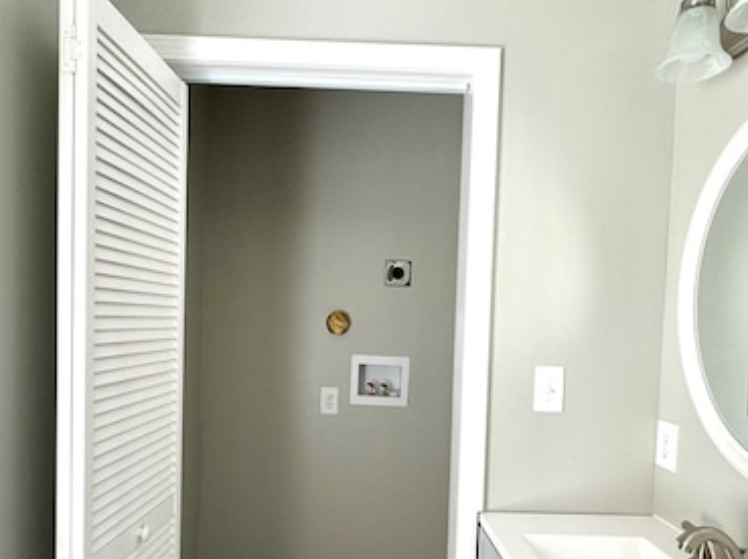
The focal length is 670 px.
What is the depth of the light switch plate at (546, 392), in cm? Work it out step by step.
Edges: (549, 365), (547, 413)
True size ≈ 13.2 cm
Apparent size = √((549 − 547)² + (413 − 365)²) = 48 px
Distance = focal length × true size ÷ apparent size = 670 × 13.2 ÷ 48 = 184.2 cm
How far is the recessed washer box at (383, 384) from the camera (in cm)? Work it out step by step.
Edges: (350, 380), (409, 380)
True size ≈ 27.1 cm
Apparent size = 409 − 350 = 59 px
Distance = focal length × true size ÷ apparent size = 670 × 27.1 ÷ 59 = 307.7 cm
